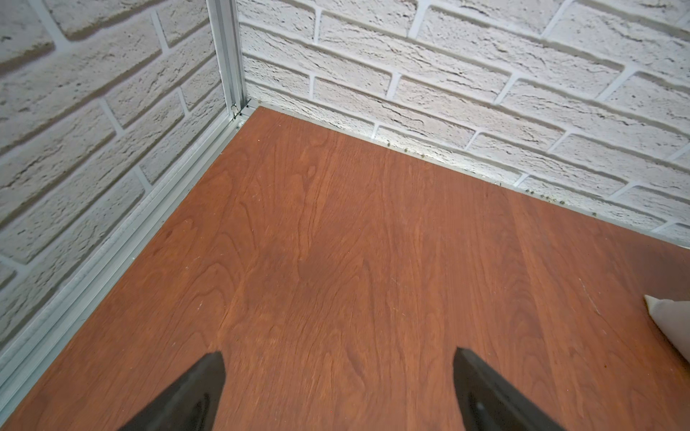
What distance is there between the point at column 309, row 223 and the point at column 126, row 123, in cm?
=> 25.6
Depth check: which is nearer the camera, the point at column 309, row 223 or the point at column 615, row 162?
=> point at column 309, row 223
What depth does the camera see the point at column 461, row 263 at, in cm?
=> 36.0
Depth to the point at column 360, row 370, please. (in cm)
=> 26.0
